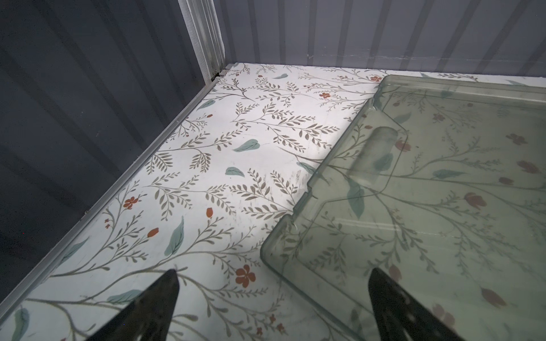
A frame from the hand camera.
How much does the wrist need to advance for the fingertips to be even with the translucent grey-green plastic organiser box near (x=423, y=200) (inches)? ~3.0 inches.
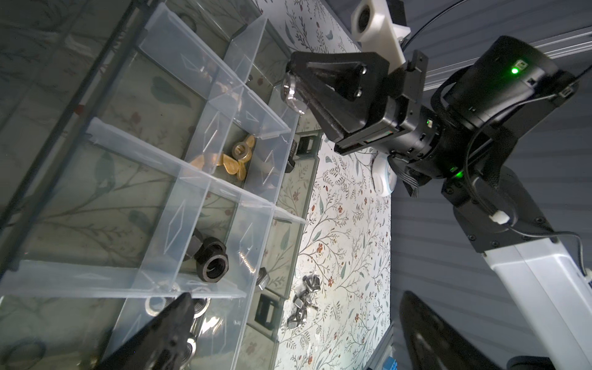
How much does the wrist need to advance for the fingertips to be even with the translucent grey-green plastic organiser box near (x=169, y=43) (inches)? ~4.3 inches.
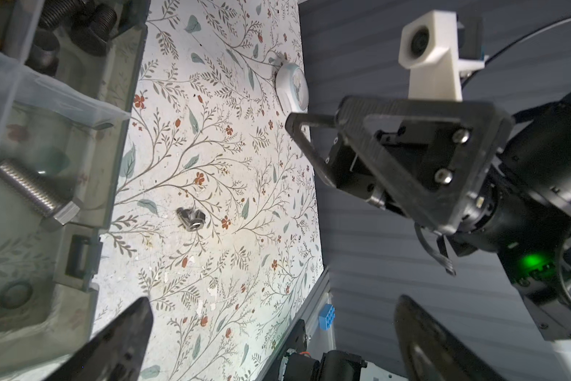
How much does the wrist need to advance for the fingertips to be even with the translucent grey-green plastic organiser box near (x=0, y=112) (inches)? ~2.5 inches.
